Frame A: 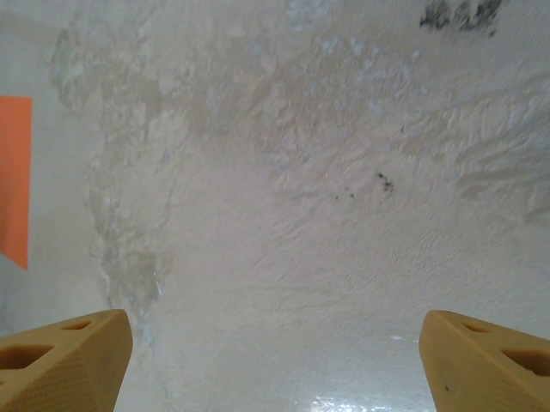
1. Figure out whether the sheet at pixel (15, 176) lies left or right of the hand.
left
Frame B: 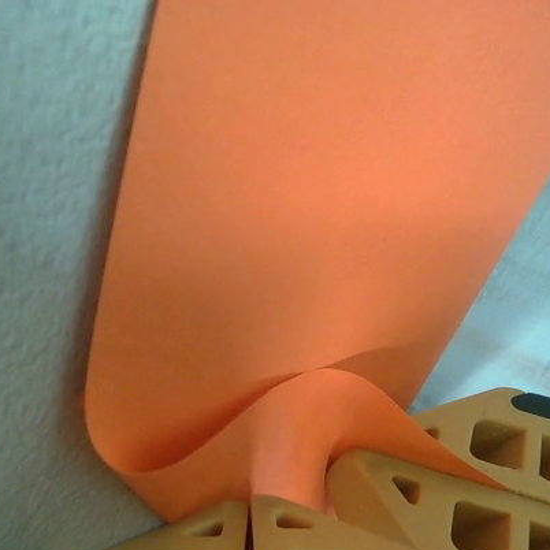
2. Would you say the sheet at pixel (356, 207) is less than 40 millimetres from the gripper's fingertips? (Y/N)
N
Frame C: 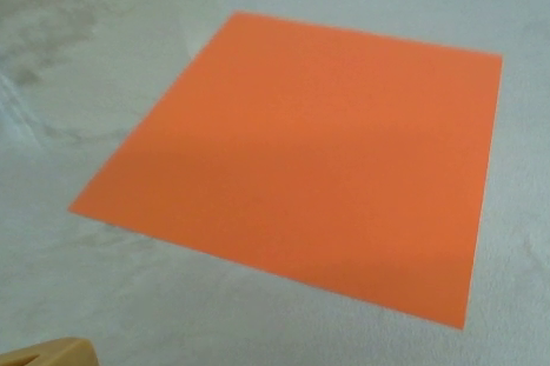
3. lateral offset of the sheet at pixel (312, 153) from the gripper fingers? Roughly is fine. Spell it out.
five millimetres left
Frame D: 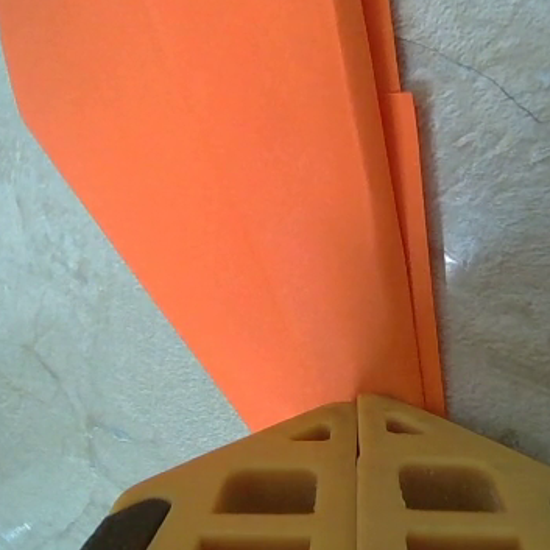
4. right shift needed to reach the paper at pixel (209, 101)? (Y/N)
N
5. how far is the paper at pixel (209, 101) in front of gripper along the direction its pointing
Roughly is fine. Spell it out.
twenty-one millimetres
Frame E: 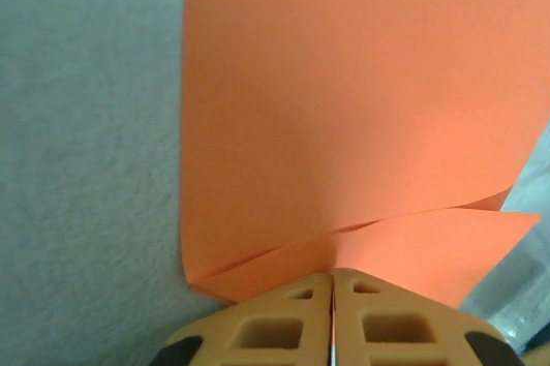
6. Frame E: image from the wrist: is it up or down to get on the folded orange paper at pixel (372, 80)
up
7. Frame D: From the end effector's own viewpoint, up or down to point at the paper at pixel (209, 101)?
up
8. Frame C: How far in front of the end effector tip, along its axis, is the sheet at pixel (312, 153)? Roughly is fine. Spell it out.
one hundred sixty-three millimetres
